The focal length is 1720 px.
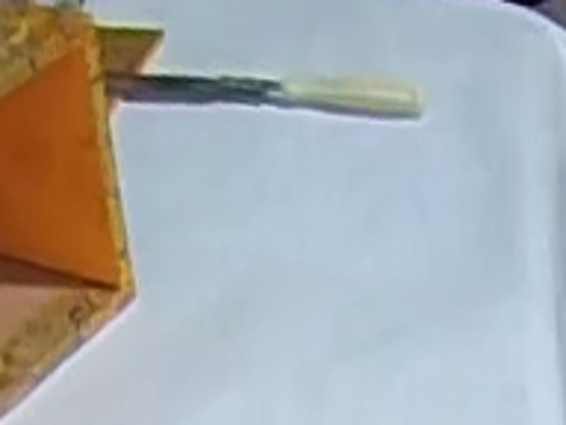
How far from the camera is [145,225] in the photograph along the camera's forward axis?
2.637 feet

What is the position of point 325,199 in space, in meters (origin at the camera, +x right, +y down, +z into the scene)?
(0.021, -0.007, 0.856)

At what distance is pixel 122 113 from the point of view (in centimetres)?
92.9

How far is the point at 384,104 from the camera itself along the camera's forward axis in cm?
93.2

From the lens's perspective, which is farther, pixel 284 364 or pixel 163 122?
pixel 163 122

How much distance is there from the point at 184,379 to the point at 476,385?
12.4 centimetres

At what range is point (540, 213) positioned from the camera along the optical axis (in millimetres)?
860

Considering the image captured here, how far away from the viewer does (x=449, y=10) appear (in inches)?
39.40

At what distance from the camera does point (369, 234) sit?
0.82 meters

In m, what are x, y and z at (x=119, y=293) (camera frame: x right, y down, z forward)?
(-0.074, 0.037, 0.778)

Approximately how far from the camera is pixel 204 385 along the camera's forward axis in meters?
0.73

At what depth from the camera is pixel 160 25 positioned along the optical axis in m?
1.04

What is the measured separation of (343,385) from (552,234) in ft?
0.55

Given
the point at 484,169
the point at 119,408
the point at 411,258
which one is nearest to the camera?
the point at 119,408

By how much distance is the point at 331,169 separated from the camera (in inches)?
34.71

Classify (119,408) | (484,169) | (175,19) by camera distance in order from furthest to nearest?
1. (175,19)
2. (484,169)
3. (119,408)

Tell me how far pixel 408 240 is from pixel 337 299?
6.2 centimetres

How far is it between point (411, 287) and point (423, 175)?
10.9 centimetres

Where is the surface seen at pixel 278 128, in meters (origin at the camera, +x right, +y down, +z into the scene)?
(-0.002, -0.045, 0.925)

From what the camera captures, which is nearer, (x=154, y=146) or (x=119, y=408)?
(x=119, y=408)

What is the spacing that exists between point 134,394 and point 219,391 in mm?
36

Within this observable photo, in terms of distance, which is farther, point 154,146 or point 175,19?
point 175,19

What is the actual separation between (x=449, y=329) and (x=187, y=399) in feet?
0.42
